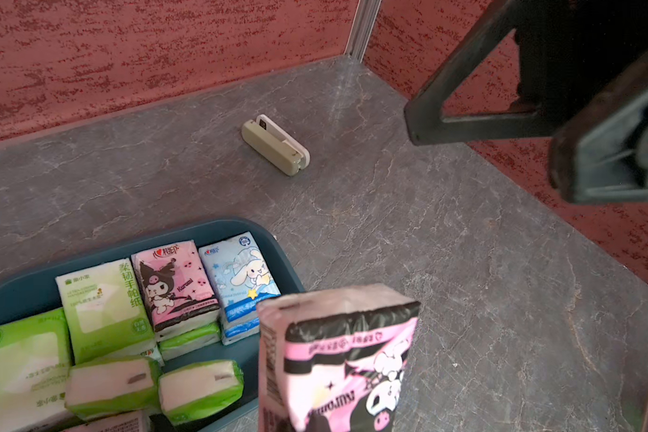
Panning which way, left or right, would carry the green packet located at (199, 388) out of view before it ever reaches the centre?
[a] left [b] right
b
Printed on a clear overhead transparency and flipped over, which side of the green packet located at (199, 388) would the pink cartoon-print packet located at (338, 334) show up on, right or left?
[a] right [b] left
b
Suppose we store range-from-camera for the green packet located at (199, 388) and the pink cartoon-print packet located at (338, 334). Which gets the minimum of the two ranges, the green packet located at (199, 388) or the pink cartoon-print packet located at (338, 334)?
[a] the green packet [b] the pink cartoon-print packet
b
